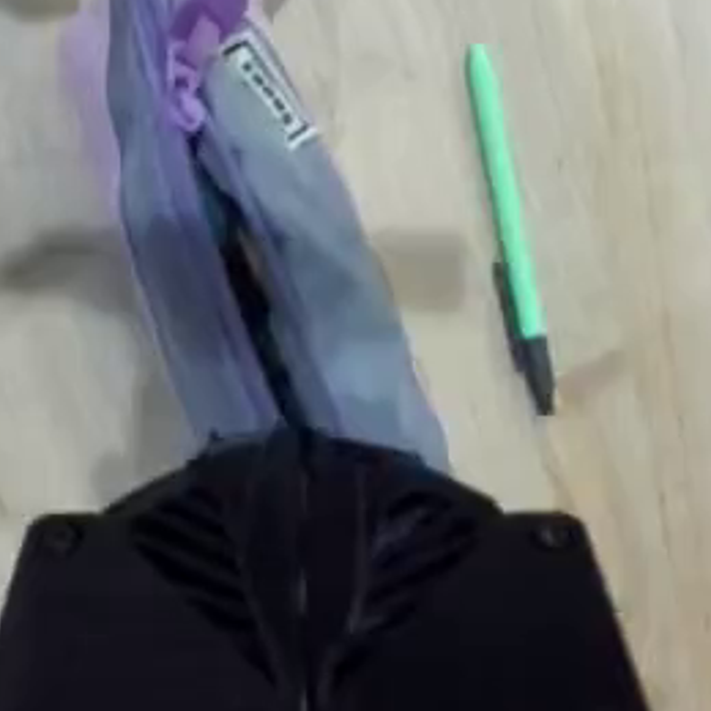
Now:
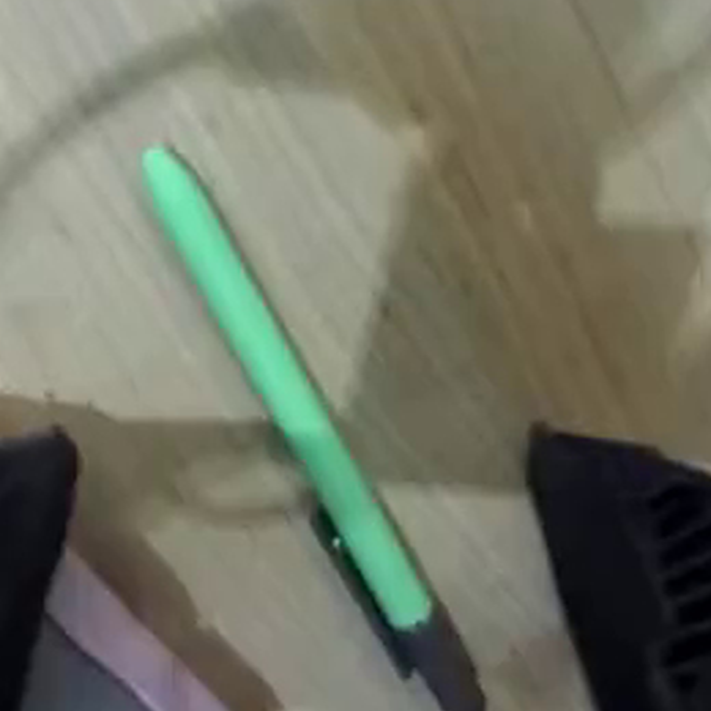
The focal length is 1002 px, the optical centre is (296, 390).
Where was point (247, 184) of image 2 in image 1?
[512, 75]
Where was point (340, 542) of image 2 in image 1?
[503, 284]
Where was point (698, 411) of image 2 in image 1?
[687, 252]
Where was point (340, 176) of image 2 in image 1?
[557, 85]
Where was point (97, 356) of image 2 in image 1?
[404, 145]
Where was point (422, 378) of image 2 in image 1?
[566, 202]
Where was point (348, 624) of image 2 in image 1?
[490, 337]
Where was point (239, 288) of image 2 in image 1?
[500, 124]
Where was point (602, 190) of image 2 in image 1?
[671, 128]
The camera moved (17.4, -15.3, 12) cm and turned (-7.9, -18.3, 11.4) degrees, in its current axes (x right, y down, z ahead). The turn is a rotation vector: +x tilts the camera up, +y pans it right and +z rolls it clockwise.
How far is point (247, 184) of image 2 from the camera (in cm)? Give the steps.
In image 1: (512, 75)
Lens distortion: small
Without the rotation = (512, 75) rotated by (7.9, 18.3, -11.4) degrees = (810, -217)
Shift in x = 810 - 247 = 563 px
Pixels from centre = 810 - 296 = 514 px
Depth = (focal length · move right - pixels from centre · move ahead) / shift = (1002 · 17.4 - 514 · 12) / 563 = (17434.8 - 6168) / 563 = 11266.8 / 563 = 20.0 cm
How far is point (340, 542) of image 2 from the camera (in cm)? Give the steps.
In image 1: (503, 284)
Lens distortion: small
Without the rotation = (503, 284) rotated by (7.9, 18.3, -11.4) degrees = (838, 37)
Shift in y = 37 - 542 = -505 px
Pixels from centre = 37 - 390 = -353 px
Depth = (focal length · move down - pixels from centre · move ahead) / shift = (1002 · (-15.3) - (-353) · 12) / (-505) = (-15330.6 - (-4236)) / (-505) = -11094.6 / (-505) = 22.0 cm
